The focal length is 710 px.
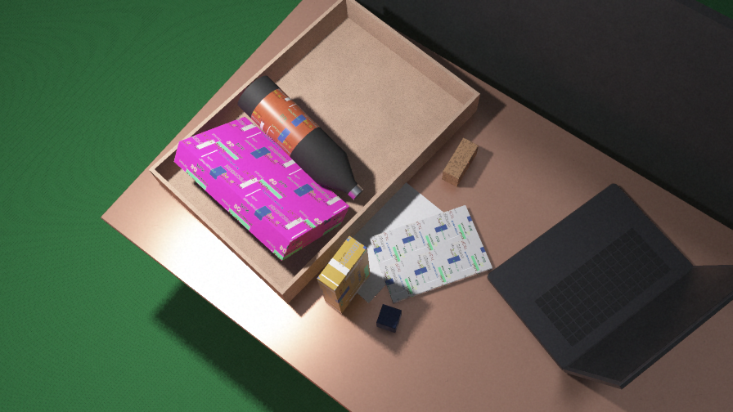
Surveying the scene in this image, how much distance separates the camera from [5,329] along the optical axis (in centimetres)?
210.1

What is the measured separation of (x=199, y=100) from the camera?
236.8 cm

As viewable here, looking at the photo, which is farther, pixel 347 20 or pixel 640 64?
pixel 347 20

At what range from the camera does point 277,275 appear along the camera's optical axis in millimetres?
1468

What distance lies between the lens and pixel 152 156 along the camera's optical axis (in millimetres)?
2296

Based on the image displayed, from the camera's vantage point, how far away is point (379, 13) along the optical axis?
73.30 inches

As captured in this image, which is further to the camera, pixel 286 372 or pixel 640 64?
pixel 286 372

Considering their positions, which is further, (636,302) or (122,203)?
(122,203)

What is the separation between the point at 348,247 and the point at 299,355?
26.5 centimetres

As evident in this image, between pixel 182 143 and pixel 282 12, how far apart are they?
1.20 meters

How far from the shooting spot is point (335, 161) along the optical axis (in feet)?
4.69

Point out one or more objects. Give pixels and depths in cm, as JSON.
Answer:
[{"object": "block", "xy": [388, 318], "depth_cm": 139.0}, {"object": "bottle", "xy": [299, 136], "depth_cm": 143.2}, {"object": "box", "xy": [460, 162], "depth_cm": 150.4}, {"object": "book", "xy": [429, 253], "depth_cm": 146.4}]

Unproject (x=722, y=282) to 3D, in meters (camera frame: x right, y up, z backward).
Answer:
(0.639, -0.137, -1.276)

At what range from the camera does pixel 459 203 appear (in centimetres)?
151.7

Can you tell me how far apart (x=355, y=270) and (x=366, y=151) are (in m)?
0.34

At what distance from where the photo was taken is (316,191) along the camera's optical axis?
1.47m

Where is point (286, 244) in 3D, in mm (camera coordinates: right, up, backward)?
(-151, -72, -1343)

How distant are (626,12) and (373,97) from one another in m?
0.57
